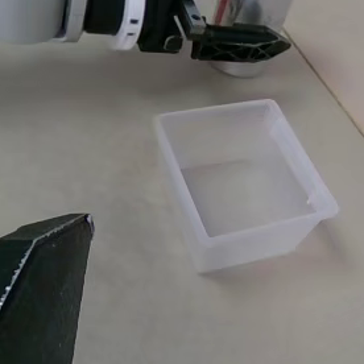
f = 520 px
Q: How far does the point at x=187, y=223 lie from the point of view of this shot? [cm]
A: 28.0 centimetres
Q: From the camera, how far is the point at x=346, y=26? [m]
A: 0.476 metres
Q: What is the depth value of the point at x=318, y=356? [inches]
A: 10.5 inches
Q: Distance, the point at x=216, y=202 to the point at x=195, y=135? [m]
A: 0.044 metres
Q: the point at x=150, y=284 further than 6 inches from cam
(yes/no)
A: yes
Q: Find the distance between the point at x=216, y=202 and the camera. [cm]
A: 32.1 centimetres
